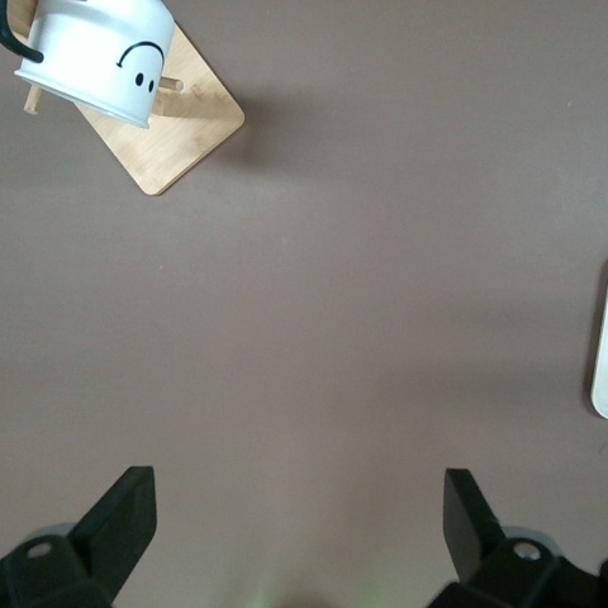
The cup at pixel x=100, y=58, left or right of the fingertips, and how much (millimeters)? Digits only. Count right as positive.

-148

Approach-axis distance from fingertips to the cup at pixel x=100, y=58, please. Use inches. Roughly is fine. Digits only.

7

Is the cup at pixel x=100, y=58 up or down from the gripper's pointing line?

up

